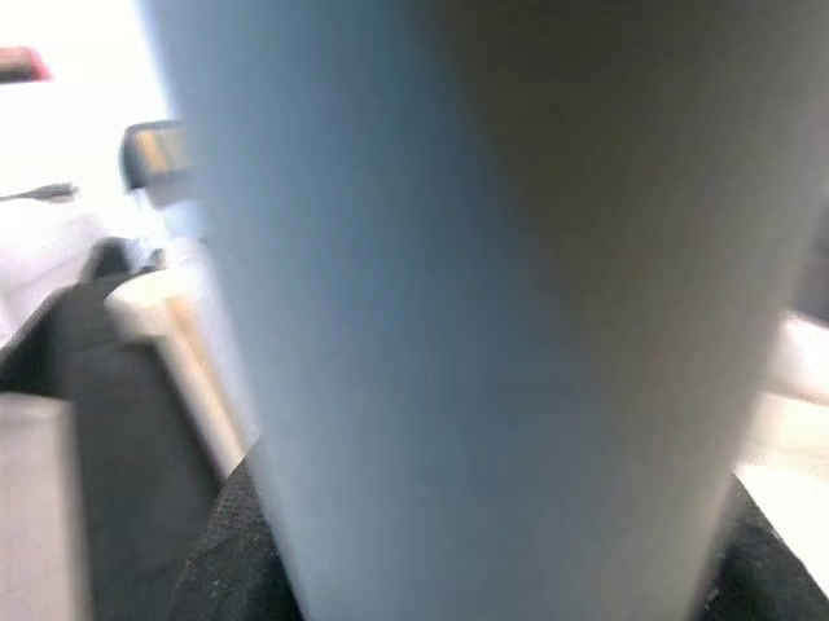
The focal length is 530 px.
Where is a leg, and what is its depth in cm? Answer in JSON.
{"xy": [491, 298], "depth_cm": 4.8}
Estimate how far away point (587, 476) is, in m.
0.054
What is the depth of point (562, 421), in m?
0.051
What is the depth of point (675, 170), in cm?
4.6
